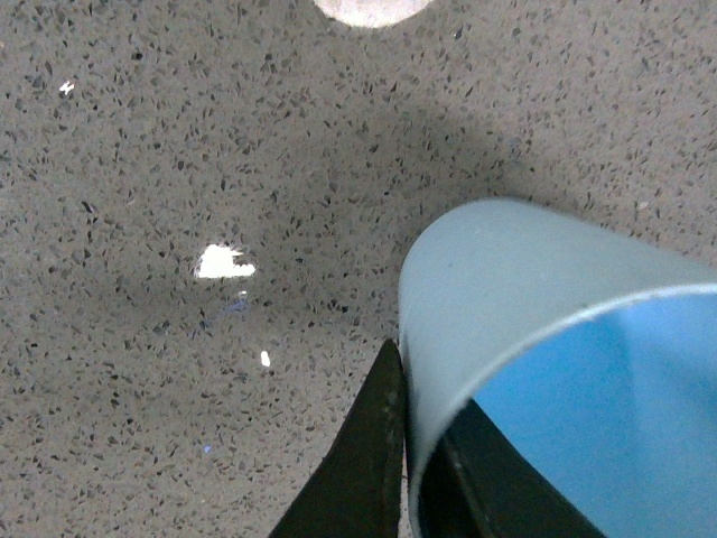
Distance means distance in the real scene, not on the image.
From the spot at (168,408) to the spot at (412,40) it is fourteen centimetres.
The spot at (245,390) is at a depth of fifteen centimetres.
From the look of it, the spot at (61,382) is fourteen centimetres from the camera.
